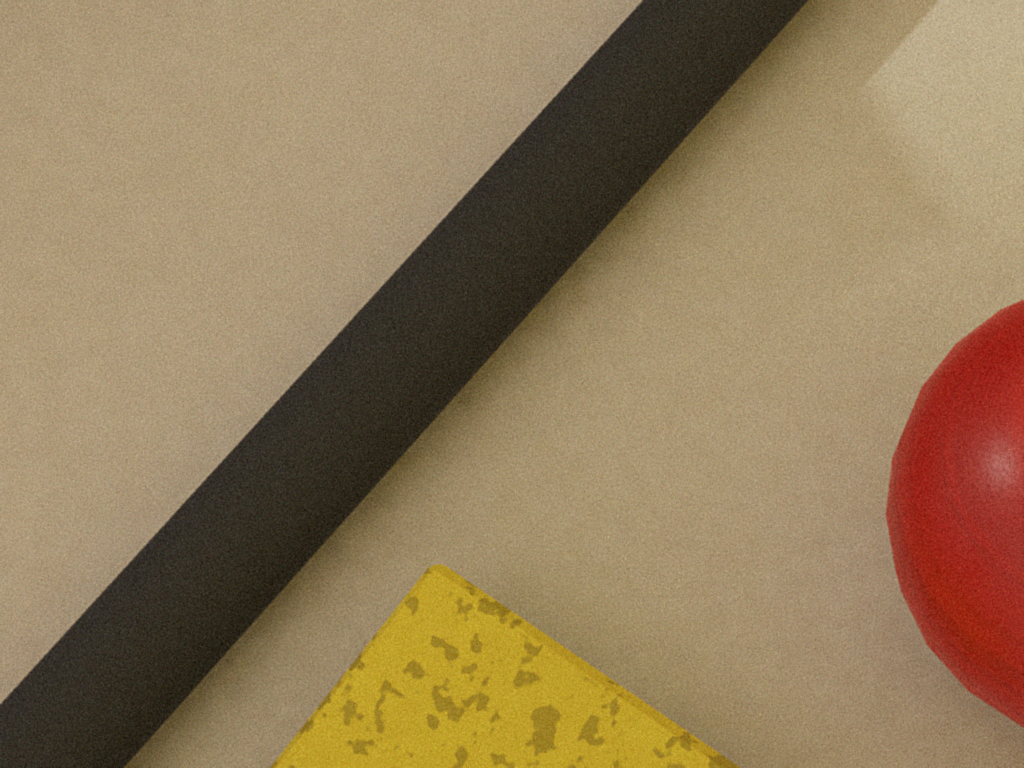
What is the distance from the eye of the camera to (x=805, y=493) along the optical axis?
40.3 cm

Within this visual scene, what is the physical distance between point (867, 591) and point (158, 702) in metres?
0.130

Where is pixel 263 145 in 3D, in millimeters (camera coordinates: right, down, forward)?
(-54, -51, 471)

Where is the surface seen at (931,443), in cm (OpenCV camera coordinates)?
(6.5, 0.9, 33.7)

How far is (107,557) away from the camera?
0.434 metres

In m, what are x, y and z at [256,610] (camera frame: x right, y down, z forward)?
(-0.048, 0.042, 0.407)

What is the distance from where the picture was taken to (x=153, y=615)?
1.303 ft

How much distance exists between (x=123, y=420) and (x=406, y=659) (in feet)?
0.327

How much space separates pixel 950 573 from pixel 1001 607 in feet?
0.033

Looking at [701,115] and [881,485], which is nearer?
[881,485]

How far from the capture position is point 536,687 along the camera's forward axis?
37.2 centimetres

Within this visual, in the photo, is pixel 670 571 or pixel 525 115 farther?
pixel 525 115

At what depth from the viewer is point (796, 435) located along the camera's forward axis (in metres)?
0.408

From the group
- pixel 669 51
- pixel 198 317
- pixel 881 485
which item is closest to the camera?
pixel 881 485

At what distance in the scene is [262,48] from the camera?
1.587 ft

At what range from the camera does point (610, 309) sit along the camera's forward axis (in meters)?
0.431

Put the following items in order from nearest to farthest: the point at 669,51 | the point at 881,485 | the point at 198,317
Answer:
the point at 881,485 → the point at 669,51 → the point at 198,317

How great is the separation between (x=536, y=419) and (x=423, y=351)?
1.12 inches

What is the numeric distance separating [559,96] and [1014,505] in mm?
146

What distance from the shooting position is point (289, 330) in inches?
17.64

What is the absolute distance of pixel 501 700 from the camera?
14.68 inches

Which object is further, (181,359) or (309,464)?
(181,359)

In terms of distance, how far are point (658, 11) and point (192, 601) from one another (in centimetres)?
14.6
